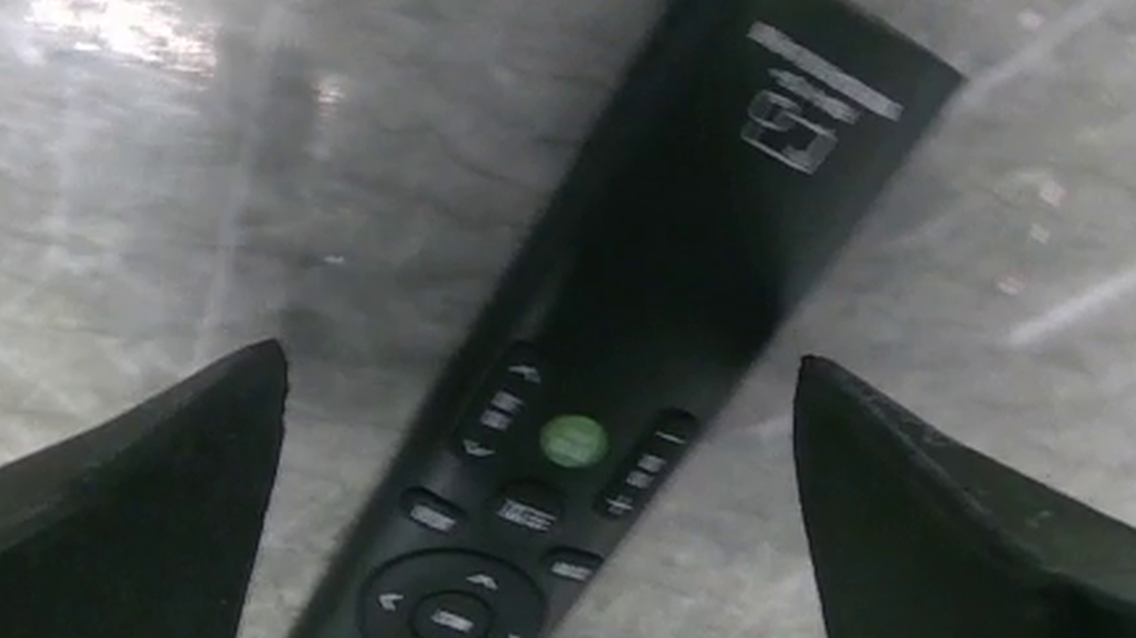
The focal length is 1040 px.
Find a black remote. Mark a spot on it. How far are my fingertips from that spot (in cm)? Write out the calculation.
Where the fingertips would meet: at (537, 374), depth ≈ 14.9 cm
Black remote: at (768, 112), depth ≈ 13.1 cm
Ahead = object depth - fingertip depth = 13.1 - 14.9 = -1.8 cm
Right of the fingertips ≈ 3.0 cm
Down from the fingertips ≈ -3.5 cm
Distance = √(ahead² + right² + down²) = √((-1.8)² + 3.0² + (-3.5)²) = 4.9 cm
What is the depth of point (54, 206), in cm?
14.4
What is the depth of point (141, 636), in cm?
10.1
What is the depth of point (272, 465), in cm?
14.5
